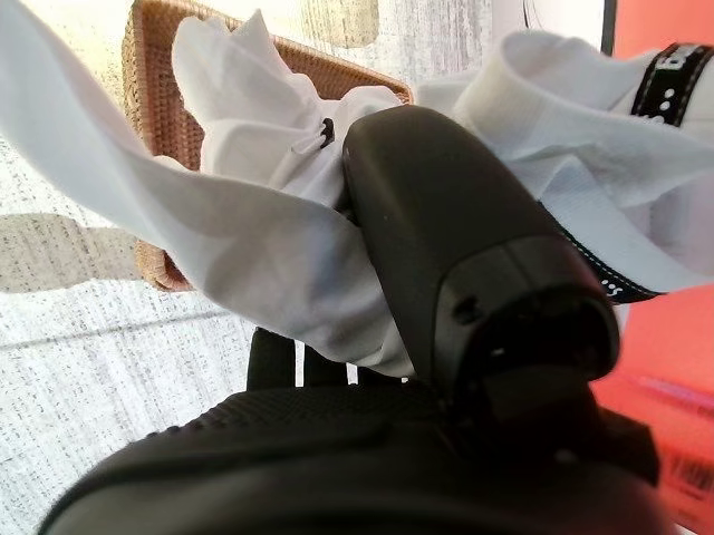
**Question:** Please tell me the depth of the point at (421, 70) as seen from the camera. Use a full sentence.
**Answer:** Looking through the camera, the point at (421, 70) is about 1.11 m away.

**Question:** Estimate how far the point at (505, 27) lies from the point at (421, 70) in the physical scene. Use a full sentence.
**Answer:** The direct distance between the point at (421, 70) and the point at (505, 27) works out to 0.57 m.

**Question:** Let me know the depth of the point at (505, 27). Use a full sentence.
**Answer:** The distance between the camera and the point at (505, 27) comes out to 1.37 m.

